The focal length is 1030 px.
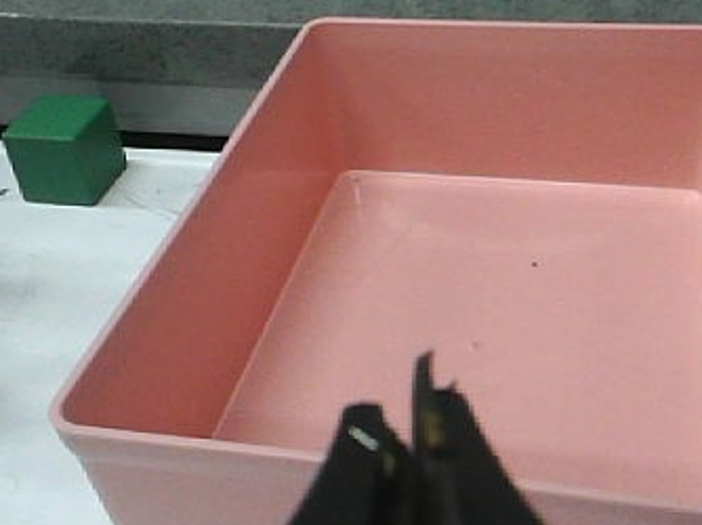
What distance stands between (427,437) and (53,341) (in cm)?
47.1

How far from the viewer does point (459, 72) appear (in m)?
0.574

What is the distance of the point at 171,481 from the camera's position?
0.356 m

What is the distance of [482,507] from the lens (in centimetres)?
8.9

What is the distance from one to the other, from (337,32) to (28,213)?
0.731 ft

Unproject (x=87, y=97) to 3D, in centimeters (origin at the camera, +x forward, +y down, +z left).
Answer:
(64.6, -10.3, 16.4)

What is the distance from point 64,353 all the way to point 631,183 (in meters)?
0.324

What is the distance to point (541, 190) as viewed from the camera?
0.599m

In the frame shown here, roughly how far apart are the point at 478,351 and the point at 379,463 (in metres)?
0.406

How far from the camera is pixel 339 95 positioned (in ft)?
1.972

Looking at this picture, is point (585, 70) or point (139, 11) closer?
point (585, 70)

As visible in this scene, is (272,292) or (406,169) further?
(406,169)

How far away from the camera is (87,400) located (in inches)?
14.65

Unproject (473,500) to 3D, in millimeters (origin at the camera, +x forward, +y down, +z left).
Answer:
(90, 20, -11)

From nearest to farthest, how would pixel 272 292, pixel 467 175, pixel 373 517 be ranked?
1. pixel 373 517
2. pixel 272 292
3. pixel 467 175

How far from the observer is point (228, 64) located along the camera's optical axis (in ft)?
2.056

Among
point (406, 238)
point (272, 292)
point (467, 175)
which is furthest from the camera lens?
point (467, 175)

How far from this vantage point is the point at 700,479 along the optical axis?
428 mm

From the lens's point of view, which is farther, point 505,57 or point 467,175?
point 467,175

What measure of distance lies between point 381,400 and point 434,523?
39.3 cm

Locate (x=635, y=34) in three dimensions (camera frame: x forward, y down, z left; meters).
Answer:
(0.535, -0.120, -0.150)

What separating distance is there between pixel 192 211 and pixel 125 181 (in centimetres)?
23.2

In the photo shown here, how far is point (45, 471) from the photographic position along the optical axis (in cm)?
47.5
